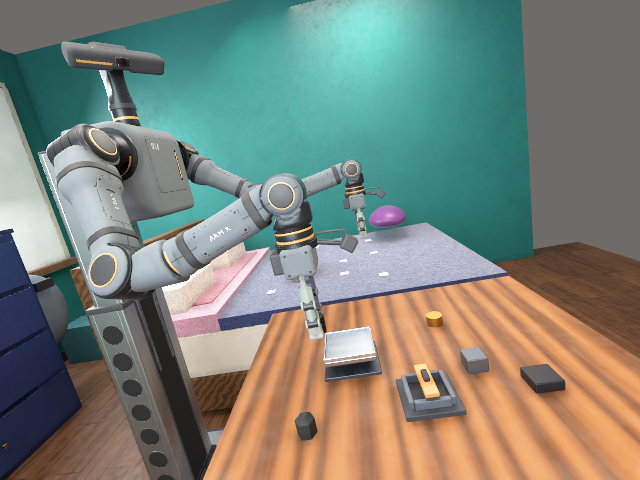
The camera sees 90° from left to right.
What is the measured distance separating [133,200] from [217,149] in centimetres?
237.7

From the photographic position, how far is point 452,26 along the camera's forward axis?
2.66 m

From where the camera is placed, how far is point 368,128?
287.3 centimetres

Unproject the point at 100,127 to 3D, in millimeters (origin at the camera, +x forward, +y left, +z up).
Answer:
(736, 506, 259)

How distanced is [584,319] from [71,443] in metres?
3.07

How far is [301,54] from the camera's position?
108.69 inches

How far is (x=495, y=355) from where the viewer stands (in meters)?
0.60

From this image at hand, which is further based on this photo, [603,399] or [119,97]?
[119,97]

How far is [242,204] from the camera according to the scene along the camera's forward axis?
497mm

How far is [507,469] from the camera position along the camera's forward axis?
390 millimetres

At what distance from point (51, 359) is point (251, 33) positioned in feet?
9.24

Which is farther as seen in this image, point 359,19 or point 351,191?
point 359,19

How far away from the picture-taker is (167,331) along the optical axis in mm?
1061

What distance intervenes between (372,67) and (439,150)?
934 millimetres

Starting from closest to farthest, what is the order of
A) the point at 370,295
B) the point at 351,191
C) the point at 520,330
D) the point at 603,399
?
the point at 603,399 → the point at 520,330 → the point at 351,191 → the point at 370,295

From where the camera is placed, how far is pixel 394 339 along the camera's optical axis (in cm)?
71.1

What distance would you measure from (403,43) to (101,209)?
9.466 ft

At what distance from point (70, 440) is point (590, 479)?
2.39 m

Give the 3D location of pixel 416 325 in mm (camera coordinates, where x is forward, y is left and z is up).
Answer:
(750, -227, -201)

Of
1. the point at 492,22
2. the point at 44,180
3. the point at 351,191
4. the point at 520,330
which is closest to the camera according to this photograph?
the point at 520,330

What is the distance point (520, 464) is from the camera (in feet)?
1.29

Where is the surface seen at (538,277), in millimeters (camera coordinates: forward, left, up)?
(2622, -1793, -308)
